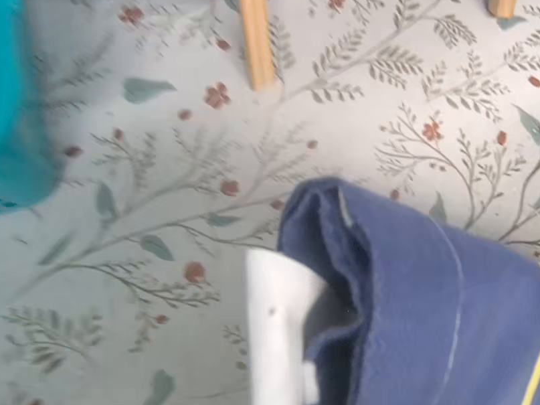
Estimate how far from the lens pixel (x=223, y=73) is.
Options: 100.8 cm | 31.1 cm | 56.0 cm

31.1 cm

How far away from the viewer does the blue pillowcase at (x=458, y=355) sit?
Options: 14.2 cm | 9.3 cm

9.3 cm

For this image, determine the depth of the basket at (x=5, y=82).
Options: 19.3 cm | 11.7 cm

19.3 cm

Give me the direct distance from the white strip at (x=278, y=383) to the blue pillowcase at (x=458, y=355).
Options: 8.4 cm | 2.0 cm | 4.1 cm

4.1 cm

